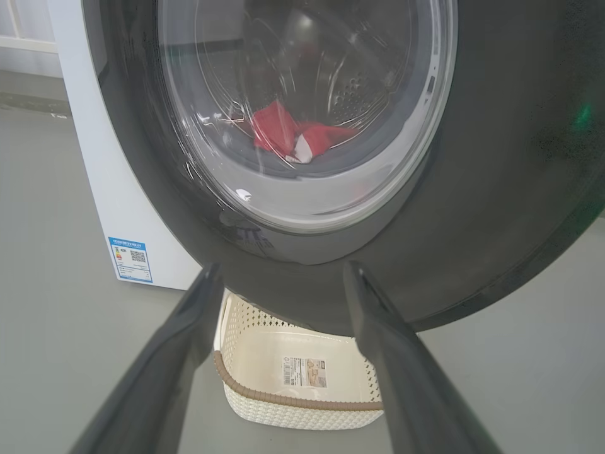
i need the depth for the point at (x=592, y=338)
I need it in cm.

72.5

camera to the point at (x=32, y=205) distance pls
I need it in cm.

68.7

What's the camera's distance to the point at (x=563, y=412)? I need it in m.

0.572

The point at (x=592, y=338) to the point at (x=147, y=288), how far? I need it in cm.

100.1

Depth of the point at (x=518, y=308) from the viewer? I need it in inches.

30.0

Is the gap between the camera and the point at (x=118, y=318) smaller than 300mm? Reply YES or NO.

NO.

